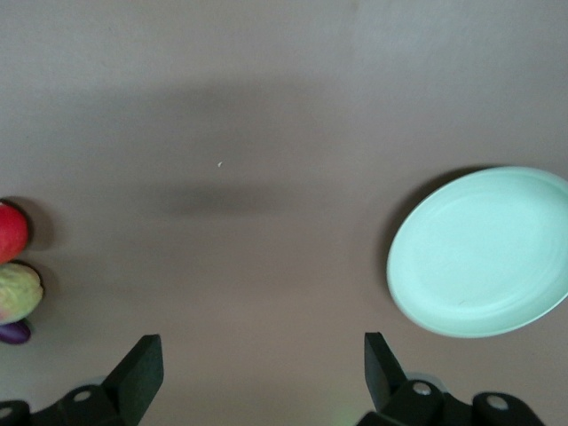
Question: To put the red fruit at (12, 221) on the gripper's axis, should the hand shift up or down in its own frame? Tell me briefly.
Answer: Move the gripper up.

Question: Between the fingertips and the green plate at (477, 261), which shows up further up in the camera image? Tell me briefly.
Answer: In the camera image, the green plate at (477, 261) appears further up.

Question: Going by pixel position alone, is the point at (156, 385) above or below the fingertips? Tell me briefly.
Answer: The point at (156, 385) appears below the fingertips in the picture.

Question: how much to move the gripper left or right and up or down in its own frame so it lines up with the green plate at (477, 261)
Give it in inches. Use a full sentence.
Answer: Move the gripper 9.8 in to the right and 1.1 in down.

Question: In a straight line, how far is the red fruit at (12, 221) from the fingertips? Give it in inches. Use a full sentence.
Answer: From the end effector fingertips to the red fruit at (12, 221) it is 16.0 in.

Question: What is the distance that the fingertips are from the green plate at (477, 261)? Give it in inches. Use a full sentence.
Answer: The Euclidean distance from the gripper fingertips to the green plate is 13.9 in.

